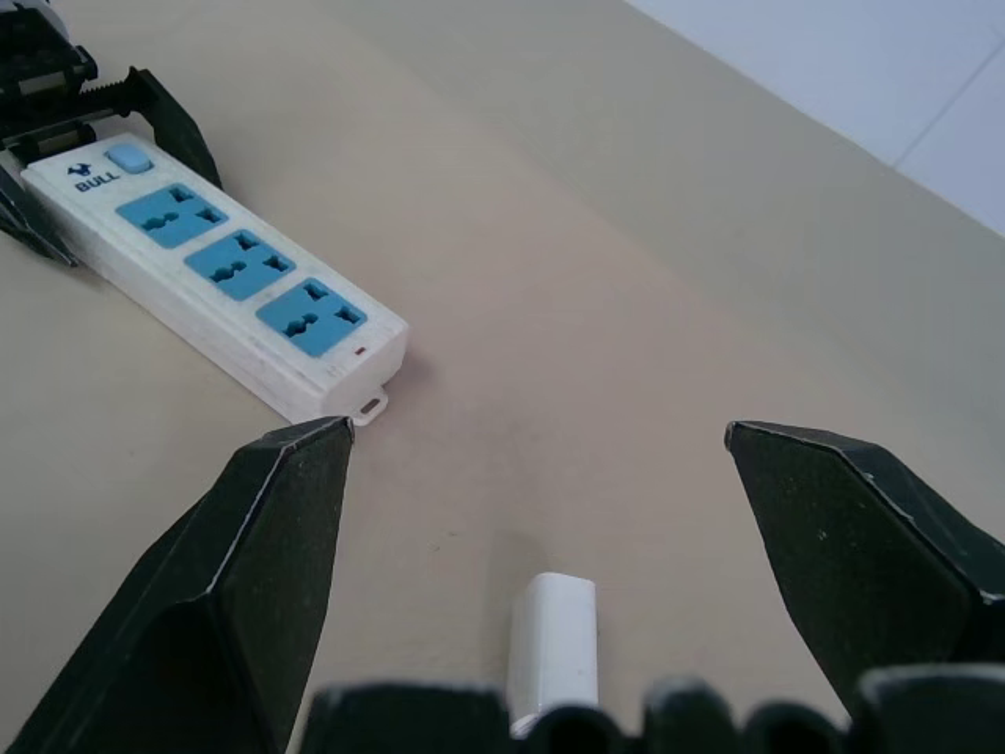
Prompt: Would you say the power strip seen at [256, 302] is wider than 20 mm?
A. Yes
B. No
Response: A

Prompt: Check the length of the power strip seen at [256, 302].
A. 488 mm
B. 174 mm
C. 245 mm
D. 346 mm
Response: B

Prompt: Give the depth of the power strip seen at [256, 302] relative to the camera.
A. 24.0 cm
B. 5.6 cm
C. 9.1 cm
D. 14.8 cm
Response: A

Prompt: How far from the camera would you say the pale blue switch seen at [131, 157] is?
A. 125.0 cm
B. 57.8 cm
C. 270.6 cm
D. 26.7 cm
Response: D

